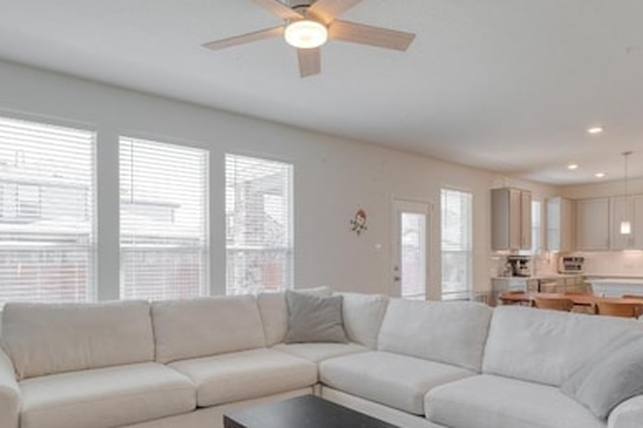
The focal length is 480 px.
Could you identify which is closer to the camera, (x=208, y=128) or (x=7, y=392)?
(x=7, y=392)

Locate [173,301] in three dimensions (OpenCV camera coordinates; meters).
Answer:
(-1.14, 0.68, 3.60)

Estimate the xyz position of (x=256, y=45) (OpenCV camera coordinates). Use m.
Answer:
(-0.46, -1.15, 3.48)

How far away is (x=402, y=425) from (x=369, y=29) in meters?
2.27

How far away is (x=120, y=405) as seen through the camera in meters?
2.52

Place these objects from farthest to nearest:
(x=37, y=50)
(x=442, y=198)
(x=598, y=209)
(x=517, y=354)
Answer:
1. (x=598, y=209)
2. (x=442, y=198)
3. (x=37, y=50)
4. (x=517, y=354)

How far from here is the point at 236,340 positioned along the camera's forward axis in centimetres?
367

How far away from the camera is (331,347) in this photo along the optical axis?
3.83 meters

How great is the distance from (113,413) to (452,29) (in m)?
3.10

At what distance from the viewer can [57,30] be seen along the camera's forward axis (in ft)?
10.5

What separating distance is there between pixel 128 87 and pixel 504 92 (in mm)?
3293

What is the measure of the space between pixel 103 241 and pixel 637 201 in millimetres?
9110

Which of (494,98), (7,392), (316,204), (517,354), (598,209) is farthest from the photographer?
(598,209)

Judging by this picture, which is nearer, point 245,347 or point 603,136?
point 245,347

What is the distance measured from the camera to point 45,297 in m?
3.75

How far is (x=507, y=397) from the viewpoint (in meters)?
2.46

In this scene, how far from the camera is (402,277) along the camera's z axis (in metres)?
6.71

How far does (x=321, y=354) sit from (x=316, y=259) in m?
2.11

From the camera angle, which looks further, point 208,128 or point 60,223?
point 208,128

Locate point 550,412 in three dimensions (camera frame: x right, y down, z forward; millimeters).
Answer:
(1086, 947, 2240)

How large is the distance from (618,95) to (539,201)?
208 inches

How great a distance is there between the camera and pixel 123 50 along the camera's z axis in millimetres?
3504

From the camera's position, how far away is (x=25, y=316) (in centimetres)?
293
